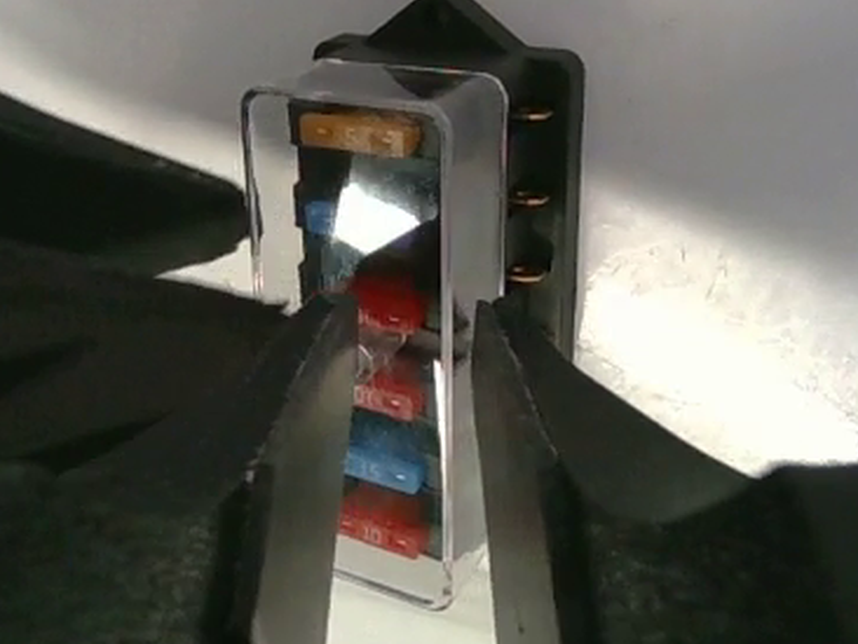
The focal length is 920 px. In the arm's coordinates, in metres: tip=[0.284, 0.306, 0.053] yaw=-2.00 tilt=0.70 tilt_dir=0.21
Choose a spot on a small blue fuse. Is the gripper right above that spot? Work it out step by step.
Small blue fuse: pixel (385, 455)
Going straight down, the gripper lands at: (404, 307)
Gap right in the picture ≈ -0.005 m
Gap up in the picture ≈ -0.030 m
Picture right, in the arm's axes = (cos(yaw), sin(yaw)) = (cos(-2.00), sin(-2.00)) = (-0.416, -0.909)
Picture up, in the arm's axes = (-sin(yaw), cos(yaw)) = (0.909, -0.416)
Move = gap right * picture right + gap up * picture up = -0.005 * (-0.416, -0.909) + (-0.030) * (0.909, -0.416) = (-0.025, 0.017) m
Target = tip + move = (0.284, 0.306) + (-0.025, 0.017) = (0.259, 0.323) m
Length of the move = sqrt((-0.025)^2 + 0.017^2) = 0.030 m
Lined up (within 0.02 m)? 0.030 >= 0.02, so no
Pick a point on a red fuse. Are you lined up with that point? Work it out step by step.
Red fuse: pixel (385, 518)
Going straight down, the gripper lands at: (404, 307)
Gap right in the picture ≈ -0.005 m
Gap up in the picture ≈ -0.043 m
Picture right, in the arm's axes = (cos(yaw), sin(yaw)) = (cos(-2.00), sin(-2.00)) = (-0.416, -0.909)
Picture up, in the arm's axes = (-sin(yaw), cos(yaw)) = (0.909, -0.416)
Move = gap right * picture right + gap up * picture up = -0.005 * (-0.416, -0.909) + (-0.043) * (0.909, -0.416) = (-0.037, 0.022) m
Target = tip + move = (0.284, 0.306) + (-0.037, 0.022) = (0.247, 0.328) m
Length of the move = sqrt((-0.037)^2 + 0.022^2) = 0.043 m
Lined up (within 0.02 m)? 0.043 >= 0.02, so no
